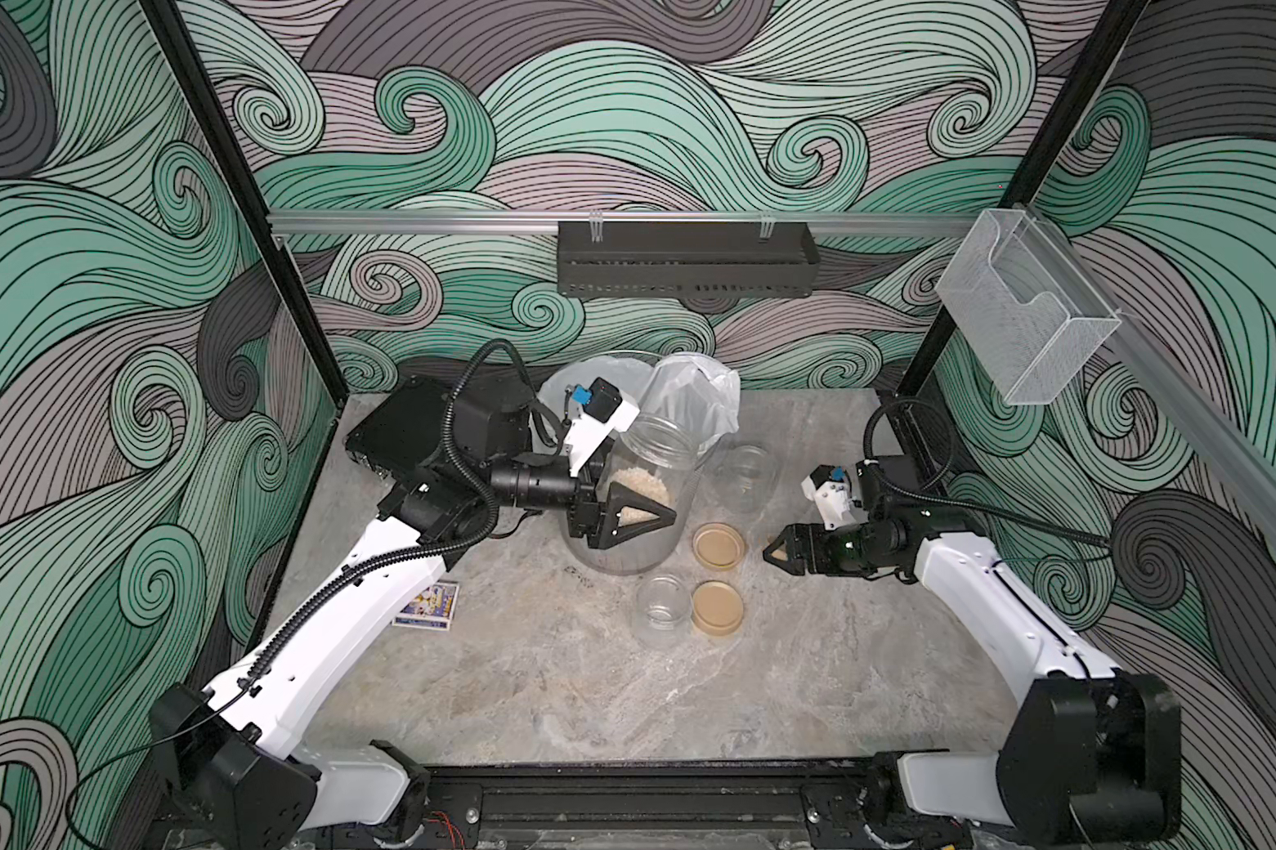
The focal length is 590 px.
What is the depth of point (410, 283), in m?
1.081
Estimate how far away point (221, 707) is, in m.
0.401
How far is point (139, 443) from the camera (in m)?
0.734
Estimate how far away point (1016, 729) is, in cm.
44.8
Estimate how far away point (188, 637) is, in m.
0.820
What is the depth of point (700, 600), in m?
0.932
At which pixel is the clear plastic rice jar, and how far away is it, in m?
(747, 477), 0.995 m
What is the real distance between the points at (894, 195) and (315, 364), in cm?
108.7
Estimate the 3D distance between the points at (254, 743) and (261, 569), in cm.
69.3
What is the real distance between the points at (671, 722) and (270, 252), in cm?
98.0
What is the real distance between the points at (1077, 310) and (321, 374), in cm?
126.8
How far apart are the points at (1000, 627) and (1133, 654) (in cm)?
45.3
